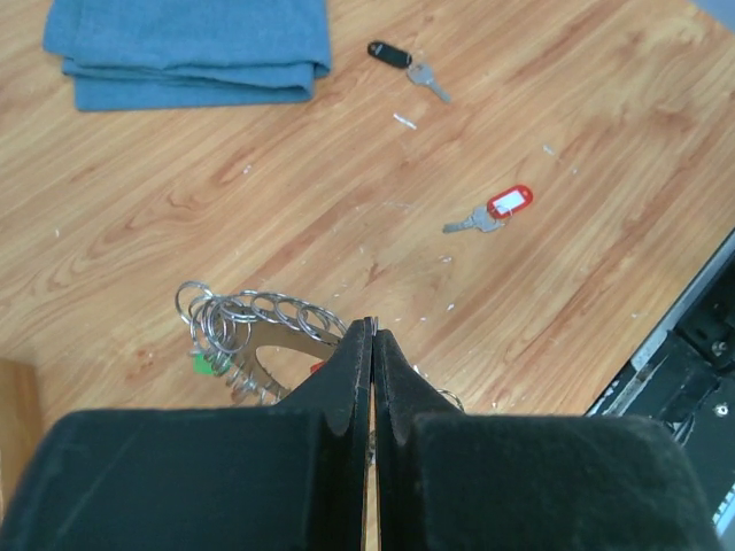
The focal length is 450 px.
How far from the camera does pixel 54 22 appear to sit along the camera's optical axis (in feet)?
1.308

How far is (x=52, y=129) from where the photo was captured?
1.308 feet

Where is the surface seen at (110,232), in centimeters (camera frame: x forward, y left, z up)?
(37.5, 22.2, 4.0)

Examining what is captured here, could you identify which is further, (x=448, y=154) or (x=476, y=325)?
(x=448, y=154)

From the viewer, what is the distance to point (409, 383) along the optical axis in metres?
0.093

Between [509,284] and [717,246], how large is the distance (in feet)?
0.697

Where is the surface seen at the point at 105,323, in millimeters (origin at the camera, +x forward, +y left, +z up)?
(352, 214, -34)

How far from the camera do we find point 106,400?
1.101 ft

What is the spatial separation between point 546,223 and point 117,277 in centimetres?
37.4

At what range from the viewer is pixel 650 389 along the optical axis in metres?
0.372

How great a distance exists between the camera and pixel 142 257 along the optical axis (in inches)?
14.59

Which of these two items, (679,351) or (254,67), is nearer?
(679,351)

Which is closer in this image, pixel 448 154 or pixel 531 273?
pixel 531 273

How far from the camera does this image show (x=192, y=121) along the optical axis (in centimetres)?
41.3

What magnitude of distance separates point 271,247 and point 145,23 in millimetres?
254

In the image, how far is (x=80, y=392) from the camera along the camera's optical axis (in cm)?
33.5

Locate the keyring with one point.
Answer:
(247, 333)

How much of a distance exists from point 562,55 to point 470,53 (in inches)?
3.98
